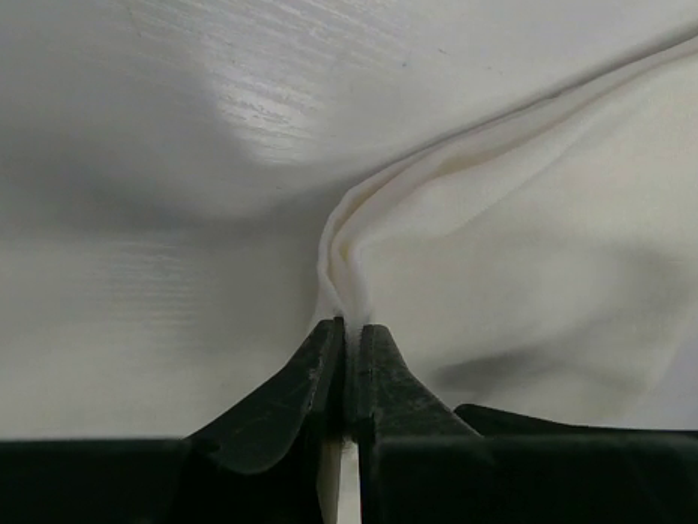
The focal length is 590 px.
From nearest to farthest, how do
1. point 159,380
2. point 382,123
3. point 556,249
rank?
point 382,123, point 159,380, point 556,249

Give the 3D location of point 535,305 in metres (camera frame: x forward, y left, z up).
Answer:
(0.252, -0.081, -0.019)

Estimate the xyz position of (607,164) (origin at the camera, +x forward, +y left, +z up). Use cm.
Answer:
(21.3, -9.6, 3.6)

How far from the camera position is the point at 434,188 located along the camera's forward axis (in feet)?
0.572

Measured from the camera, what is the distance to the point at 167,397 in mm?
187

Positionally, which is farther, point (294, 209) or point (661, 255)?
point (661, 255)

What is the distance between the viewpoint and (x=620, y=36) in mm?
181

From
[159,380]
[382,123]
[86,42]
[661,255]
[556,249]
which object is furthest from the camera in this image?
[661,255]

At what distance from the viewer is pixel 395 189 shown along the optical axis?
0.170 metres

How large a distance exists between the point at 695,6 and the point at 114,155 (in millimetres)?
186

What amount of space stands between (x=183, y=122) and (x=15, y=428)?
0.333ft

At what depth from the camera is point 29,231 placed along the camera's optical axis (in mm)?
134

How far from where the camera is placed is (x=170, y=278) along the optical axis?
160 mm

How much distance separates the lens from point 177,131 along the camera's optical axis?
13.5 cm

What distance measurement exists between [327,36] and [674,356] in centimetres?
33.2

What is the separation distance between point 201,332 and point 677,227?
0.221 meters

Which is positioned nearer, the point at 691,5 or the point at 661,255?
the point at 691,5

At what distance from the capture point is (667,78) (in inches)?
7.71

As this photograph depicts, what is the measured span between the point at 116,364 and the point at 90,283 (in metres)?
0.031

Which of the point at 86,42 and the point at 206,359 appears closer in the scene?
the point at 86,42

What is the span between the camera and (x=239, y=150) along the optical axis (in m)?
0.145

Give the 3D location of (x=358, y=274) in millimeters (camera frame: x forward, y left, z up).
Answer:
(183, -3, -4)
